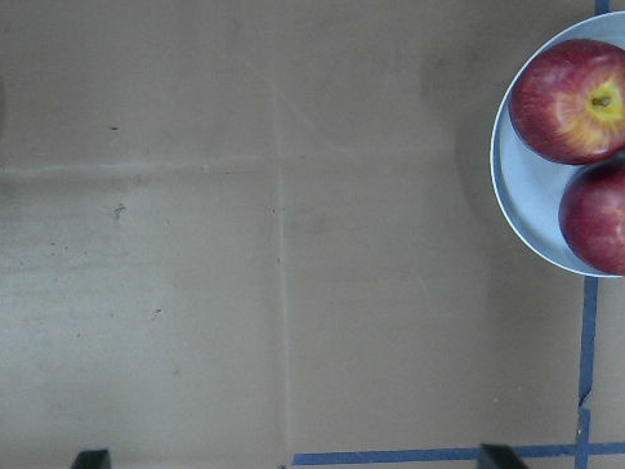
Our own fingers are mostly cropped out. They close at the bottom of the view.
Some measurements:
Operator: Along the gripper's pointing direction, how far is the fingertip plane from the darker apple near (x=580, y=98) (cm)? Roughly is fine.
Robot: The darker apple near (x=580, y=98) is 21 centimeters ahead.
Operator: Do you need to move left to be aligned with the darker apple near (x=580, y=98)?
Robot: No.
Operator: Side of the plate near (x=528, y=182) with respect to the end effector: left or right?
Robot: Right, I think.
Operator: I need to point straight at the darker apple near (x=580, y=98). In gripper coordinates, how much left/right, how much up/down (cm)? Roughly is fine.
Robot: Move the gripper 19 centimeters right and 13 centimeters up.
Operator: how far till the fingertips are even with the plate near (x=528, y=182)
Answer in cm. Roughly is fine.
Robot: 28 centimeters along the approach axis.
